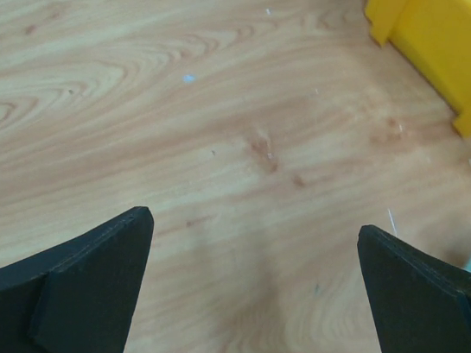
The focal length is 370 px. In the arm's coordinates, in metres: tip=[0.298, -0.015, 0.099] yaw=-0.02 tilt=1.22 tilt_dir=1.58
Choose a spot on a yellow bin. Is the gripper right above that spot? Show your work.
Yellow bin: at (431, 13)
Spot straight below the gripper: (258, 259)
Offset right in the image ≈ 0.102 m
Offset up in the image ≈ 0.136 m
Image right, in the arm's axes = (cos(yaw), sin(yaw)) = (cos(-0.02), sin(-0.02)) = (1.000, -0.020)
Image up, in the arm's axes = (-sin(yaw), cos(yaw)) = (0.020, 1.000)
Move = offset right × image right + offset up × image up = 0.102 × (1.000, -0.020) + 0.136 × (0.020, 1.000) = (0.105, 0.134) m
New position = tip + move = (0.298, -0.015) + (0.105, 0.134) = (0.403, 0.119) m
Length of the move = √(0.105² + 0.134²) = 0.170 m
Lined up (within 0.02 m)? 0.170 ≥ 0.02, so no
